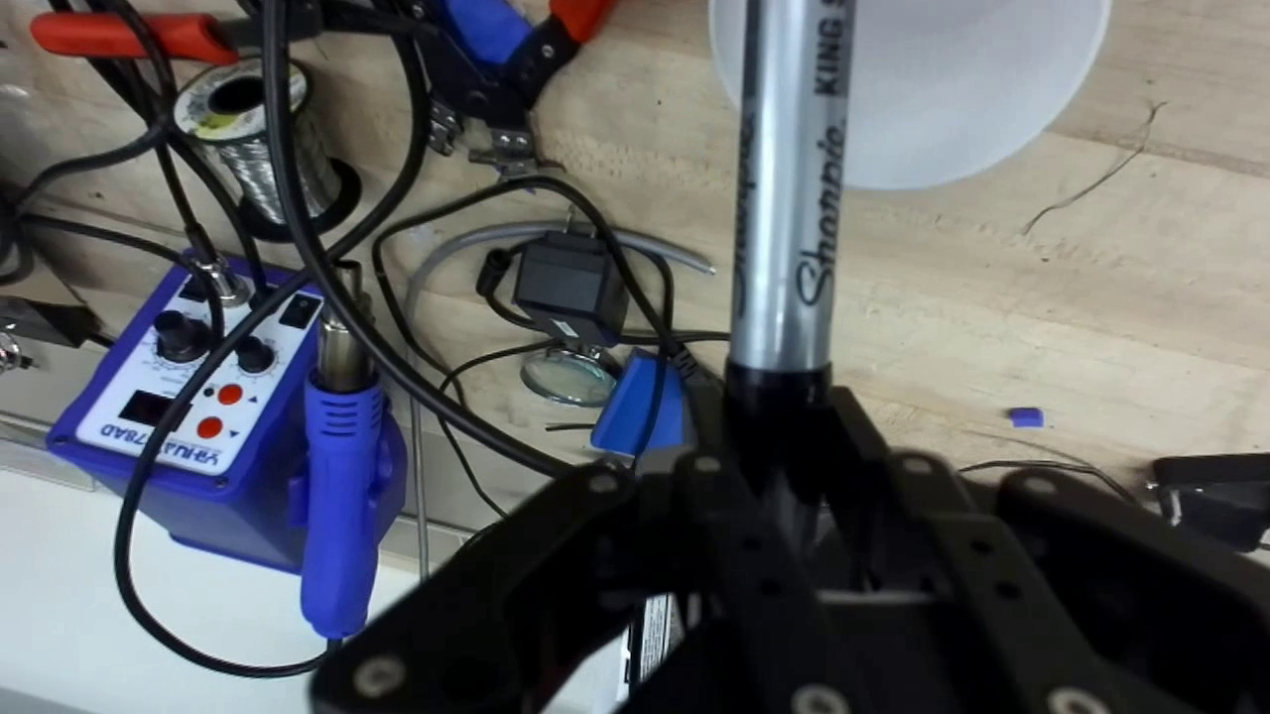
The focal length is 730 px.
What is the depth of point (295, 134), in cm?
28.4
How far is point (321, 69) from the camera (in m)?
0.294
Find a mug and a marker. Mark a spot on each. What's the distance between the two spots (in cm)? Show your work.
Mug: at (963, 110), depth ≈ 15.6 cm
Marker: at (789, 227), depth ≈ 13.7 cm
Gap in the image plane ≈ 5.0 cm
Depth gap = 15.6 - 13.7 = 1.9 cm
Straight-line distance = √(gap in the image plane² + depth gap²) = √(5.0² + 1.9²) = 5.3 cm
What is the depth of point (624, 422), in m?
0.405
